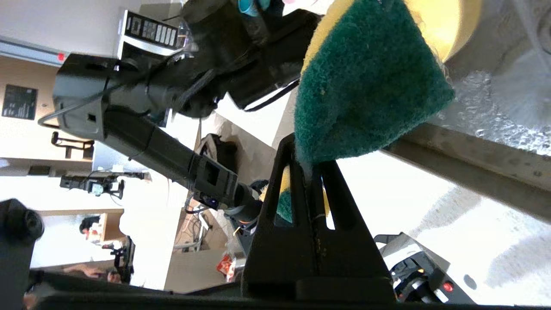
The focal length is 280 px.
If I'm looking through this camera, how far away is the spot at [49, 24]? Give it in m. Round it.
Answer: 1.24m
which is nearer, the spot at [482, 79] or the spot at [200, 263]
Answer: The spot at [482, 79]
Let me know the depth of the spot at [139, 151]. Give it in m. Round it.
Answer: 0.47m
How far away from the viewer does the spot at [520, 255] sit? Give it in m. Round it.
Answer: 0.31m
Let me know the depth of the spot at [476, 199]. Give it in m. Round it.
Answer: 0.34m
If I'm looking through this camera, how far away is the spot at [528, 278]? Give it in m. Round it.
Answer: 0.30m
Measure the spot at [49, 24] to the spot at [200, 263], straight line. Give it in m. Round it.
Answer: 1.70m
